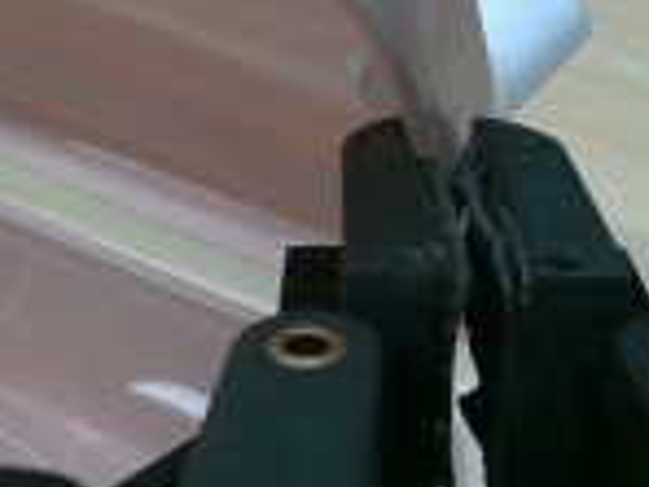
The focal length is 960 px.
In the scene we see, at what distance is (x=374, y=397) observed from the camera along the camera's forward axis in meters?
0.068

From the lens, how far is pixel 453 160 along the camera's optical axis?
109 millimetres

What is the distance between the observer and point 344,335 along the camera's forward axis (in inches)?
2.91

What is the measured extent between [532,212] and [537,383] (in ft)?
0.052

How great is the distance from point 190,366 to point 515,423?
7.23 inches

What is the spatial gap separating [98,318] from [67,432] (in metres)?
0.094

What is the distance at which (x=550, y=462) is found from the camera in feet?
0.265

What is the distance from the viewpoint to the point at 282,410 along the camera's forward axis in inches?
2.61

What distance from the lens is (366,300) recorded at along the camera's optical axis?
79mm

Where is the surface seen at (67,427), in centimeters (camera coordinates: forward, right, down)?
(34.2, -8.8, 6.3)

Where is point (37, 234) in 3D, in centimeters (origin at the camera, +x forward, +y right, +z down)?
(23.7, -7.0, -0.3)

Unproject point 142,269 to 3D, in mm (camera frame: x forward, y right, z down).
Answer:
(225, -42, 6)

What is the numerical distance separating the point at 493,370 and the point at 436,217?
0.049 ft

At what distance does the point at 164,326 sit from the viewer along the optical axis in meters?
0.243

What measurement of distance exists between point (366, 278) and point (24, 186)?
1.182ft

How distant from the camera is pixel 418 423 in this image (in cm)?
8.2

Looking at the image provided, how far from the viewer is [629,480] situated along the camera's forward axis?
7.2 centimetres

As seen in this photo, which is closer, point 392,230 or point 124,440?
point 392,230

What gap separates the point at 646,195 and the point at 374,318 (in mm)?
324
